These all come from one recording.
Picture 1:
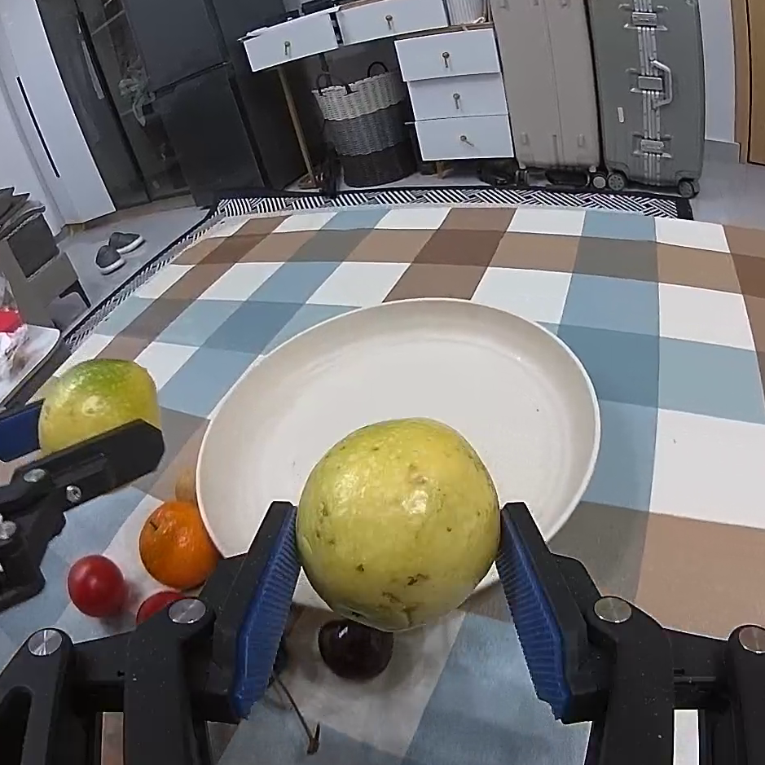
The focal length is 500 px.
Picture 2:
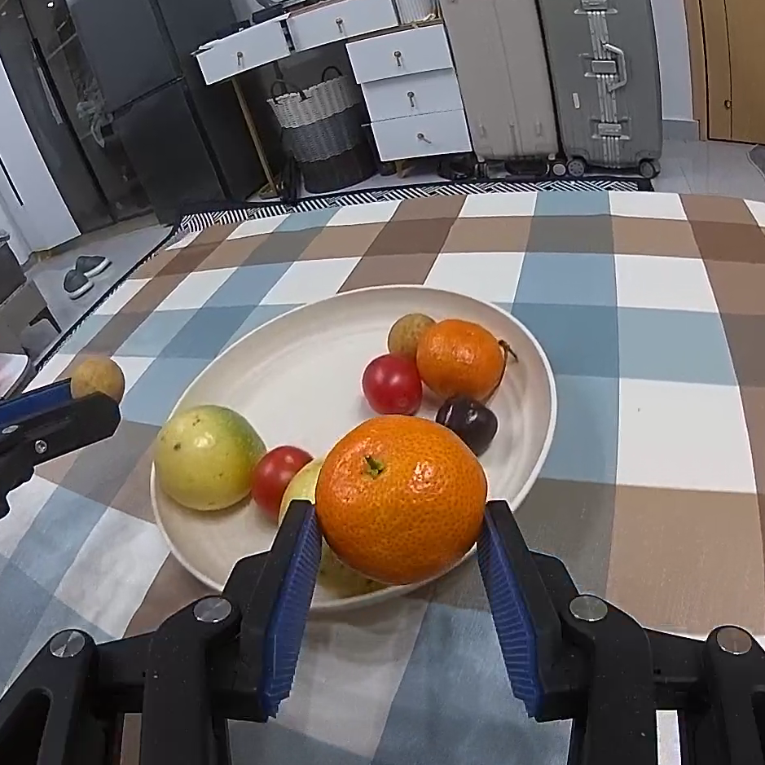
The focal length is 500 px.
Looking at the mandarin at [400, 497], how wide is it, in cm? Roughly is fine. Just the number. 4
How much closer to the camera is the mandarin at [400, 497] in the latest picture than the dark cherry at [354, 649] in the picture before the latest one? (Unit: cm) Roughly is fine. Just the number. 7
